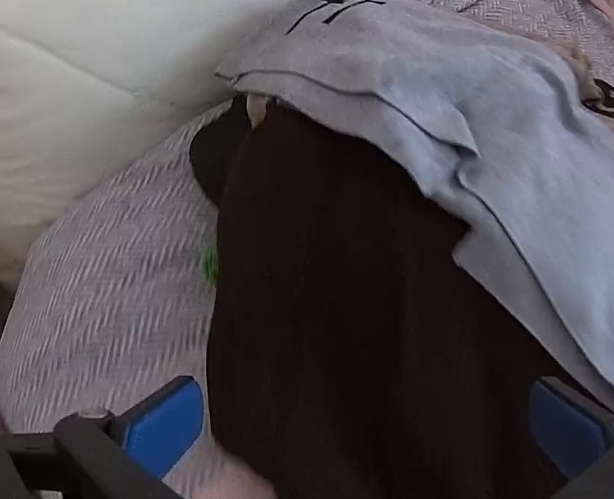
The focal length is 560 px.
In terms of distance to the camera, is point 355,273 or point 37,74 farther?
point 37,74

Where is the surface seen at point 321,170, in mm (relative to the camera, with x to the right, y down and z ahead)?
(9, -50, 347)

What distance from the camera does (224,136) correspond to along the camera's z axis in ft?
1.435

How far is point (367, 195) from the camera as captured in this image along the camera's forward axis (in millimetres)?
337

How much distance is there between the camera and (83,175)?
19.04 inches

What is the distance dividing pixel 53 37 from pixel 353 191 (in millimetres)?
281

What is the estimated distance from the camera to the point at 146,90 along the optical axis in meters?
0.463

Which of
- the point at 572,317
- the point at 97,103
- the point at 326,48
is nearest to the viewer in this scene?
the point at 572,317

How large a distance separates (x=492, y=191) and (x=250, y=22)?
0.289 m

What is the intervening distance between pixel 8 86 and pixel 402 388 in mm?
383

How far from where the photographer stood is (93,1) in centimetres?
40.1

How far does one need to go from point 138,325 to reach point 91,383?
0.059 metres

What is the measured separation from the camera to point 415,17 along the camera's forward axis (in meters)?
0.415

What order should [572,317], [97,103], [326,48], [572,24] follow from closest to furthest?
[572,317], [326,48], [97,103], [572,24]

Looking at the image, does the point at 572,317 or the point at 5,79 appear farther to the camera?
the point at 5,79

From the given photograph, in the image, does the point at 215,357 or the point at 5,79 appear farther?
the point at 5,79

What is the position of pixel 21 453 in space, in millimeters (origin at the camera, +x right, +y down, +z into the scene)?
(-52, 36, 85)

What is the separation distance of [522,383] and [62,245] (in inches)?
15.41

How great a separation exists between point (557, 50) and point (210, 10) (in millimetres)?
344

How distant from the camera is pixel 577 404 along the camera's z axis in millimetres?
104

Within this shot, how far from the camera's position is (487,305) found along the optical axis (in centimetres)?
31.2

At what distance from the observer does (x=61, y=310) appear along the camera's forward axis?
16.97 inches

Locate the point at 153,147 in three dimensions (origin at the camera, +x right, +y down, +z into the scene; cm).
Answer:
(-14.4, -9.4, 50.0)
